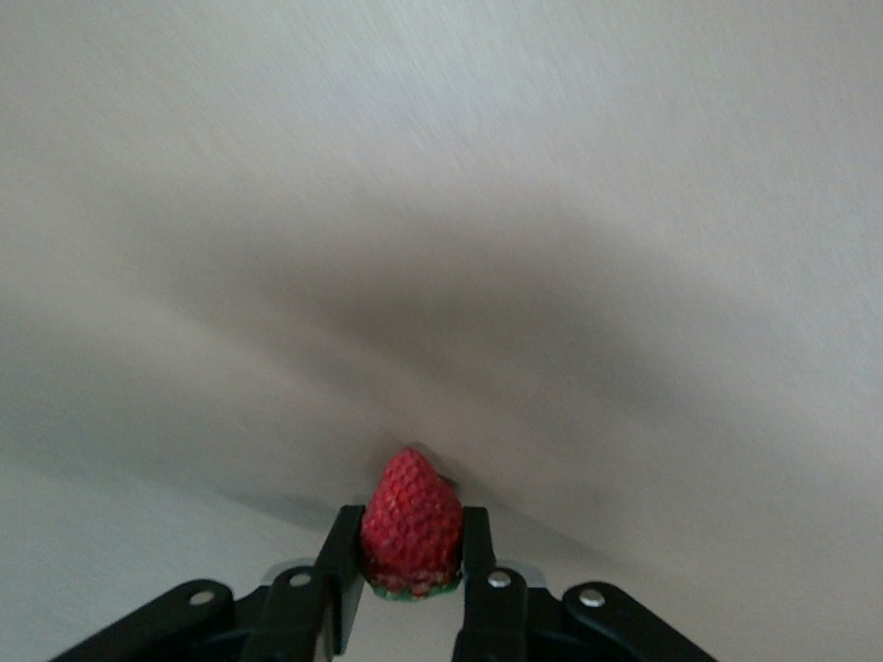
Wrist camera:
The estimated width of the red strawberry is 1 inch.
The distance from the camera to the red strawberry is 6 inches.
